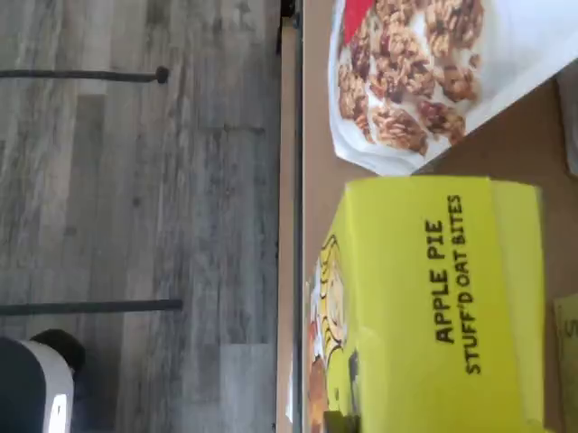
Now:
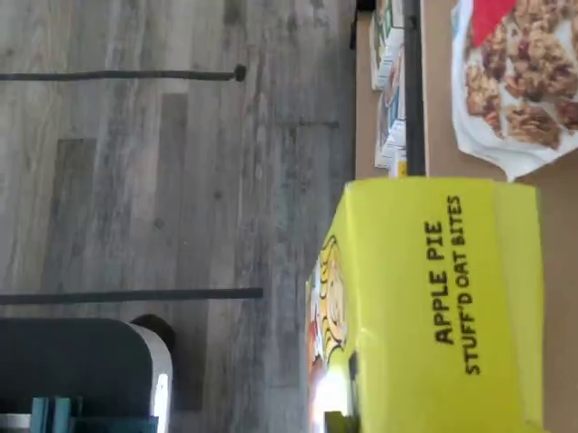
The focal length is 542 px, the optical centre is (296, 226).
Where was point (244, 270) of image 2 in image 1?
[163, 280]
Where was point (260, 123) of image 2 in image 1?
[183, 127]
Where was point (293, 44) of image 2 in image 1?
[218, 48]
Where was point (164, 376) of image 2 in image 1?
[62, 397]
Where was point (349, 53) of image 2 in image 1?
[275, 59]
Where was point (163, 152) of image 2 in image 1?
[78, 155]
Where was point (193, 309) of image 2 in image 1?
[107, 323]
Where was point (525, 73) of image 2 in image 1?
[386, 71]
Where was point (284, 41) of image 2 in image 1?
[209, 44]
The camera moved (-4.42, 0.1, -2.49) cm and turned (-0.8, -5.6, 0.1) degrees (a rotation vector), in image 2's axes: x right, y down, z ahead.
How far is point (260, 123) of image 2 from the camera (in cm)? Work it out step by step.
Same point in image 1: (183, 127)
Lens distortion: small
Corrected for the turn = (183, 127) rotated by (0.8, 5.6, -0.1) degrees = (237, 121)
Parallax in x = 237 - 260 = -23 px
Pixels from centre = 237 - 296 = -59 px
Depth = (focal length · move right - pixels from centre · move ahead) / parallax = (542 · (-4.42) - (-59) · (-2.49)) / (-23) = (-2395.64 - 146.91) / (-23) = -2542.55 / (-23) = 110.5 cm
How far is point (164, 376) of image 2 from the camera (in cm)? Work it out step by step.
Same point in image 1: (62, 397)
Lens distortion: small
Corrected for the turn = (62, 397) rotated by (0.8, 5.6, -0.1) degrees = (124, 383)
Parallax in x = 124 - 164 = -40 px
Pixels from centre = 124 - 296 = -172 px
Depth = (focal length · move right - pixels from centre · move ahead) / parallax = (542 · (-4.42) - (-172) · (-2.49)) / (-40) = (-2395.64 - 428.28) / (-40) = -2823.92 / (-40) = 70.6 cm
